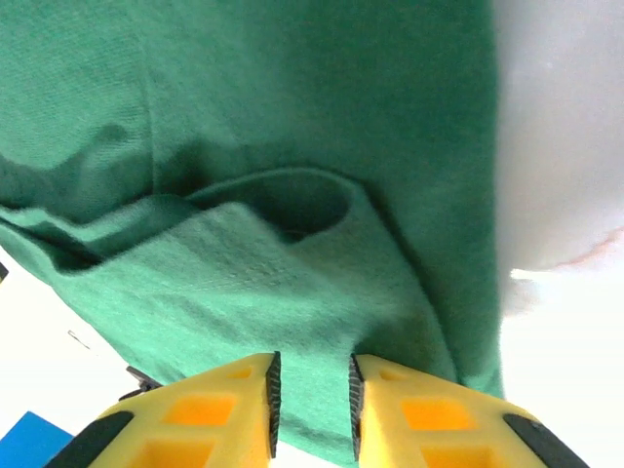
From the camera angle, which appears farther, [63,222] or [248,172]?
[63,222]

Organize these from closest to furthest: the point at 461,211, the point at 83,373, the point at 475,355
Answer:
1. the point at 461,211
2. the point at 475,355
3. the point at 83,373

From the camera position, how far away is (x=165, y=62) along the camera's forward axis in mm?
63

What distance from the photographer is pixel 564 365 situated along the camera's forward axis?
0.086 metres

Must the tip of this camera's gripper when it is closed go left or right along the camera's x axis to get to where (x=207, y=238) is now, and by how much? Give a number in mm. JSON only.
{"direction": "left", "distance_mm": 24}

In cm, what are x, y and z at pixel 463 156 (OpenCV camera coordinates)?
(2.3, -1.2, 5.7)

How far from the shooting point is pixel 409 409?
69 mm

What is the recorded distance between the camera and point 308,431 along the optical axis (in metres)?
0.206

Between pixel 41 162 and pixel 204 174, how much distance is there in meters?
0.054

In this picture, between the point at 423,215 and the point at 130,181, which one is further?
the point at 130,181

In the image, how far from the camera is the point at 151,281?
0.359 ft

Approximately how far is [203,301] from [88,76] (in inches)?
2.72

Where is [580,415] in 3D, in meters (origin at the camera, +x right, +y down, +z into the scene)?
(0.069, 0.046, 0.097)

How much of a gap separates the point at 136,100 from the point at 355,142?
43 mm

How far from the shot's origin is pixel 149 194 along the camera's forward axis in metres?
0.088

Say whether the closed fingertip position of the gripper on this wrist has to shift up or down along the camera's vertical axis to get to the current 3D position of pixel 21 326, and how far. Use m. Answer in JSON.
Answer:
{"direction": "down", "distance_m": 0.119}

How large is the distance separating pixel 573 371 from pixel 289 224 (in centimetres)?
7.3

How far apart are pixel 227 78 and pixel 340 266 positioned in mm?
39

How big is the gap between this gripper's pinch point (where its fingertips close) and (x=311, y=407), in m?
0.080

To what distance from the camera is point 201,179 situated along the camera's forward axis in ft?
0.262

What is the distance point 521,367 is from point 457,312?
0.105 ft

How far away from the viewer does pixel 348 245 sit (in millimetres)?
70

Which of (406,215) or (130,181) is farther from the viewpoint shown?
(130,181)

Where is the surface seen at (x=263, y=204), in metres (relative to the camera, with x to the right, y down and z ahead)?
(-0.009, -0.006, 0.075)

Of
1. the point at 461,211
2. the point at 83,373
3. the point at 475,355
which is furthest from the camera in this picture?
the point at 83,373

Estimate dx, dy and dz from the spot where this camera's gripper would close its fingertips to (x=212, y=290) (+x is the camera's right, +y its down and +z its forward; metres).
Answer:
(-0.027, -0.019, 0.007)

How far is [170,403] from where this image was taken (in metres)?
0.068
